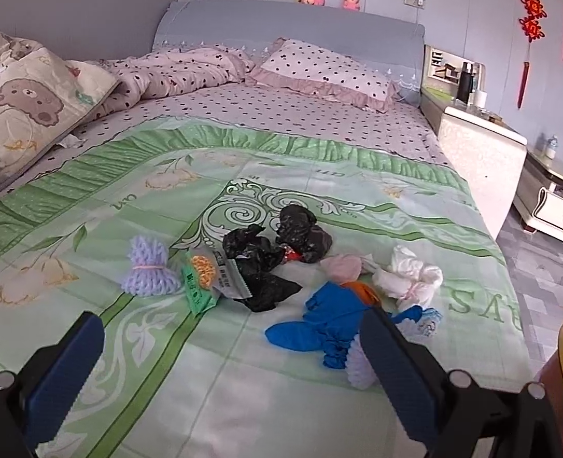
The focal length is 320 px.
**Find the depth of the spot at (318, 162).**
Around 78.2 centimeters.

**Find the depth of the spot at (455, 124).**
Around 116.2 centimeters.

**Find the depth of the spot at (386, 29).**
Around 176.5 centimeters.

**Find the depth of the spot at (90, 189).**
Around 52.4 centimeters.

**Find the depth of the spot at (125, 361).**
Around 26.1 centimeters.

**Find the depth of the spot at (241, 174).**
Around 66.6 centimeters.

